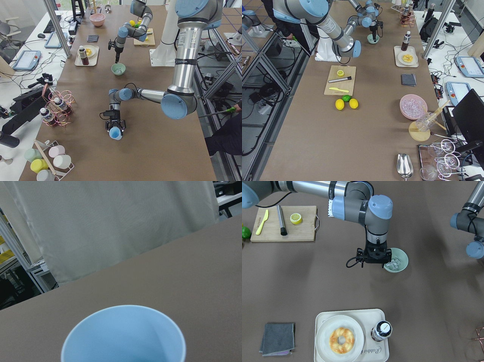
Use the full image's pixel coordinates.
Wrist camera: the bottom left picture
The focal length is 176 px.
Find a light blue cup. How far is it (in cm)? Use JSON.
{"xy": [123, 335], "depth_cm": 16.9}
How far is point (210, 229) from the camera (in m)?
0.432
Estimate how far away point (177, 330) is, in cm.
13.3
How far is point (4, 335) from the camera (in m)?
0.375
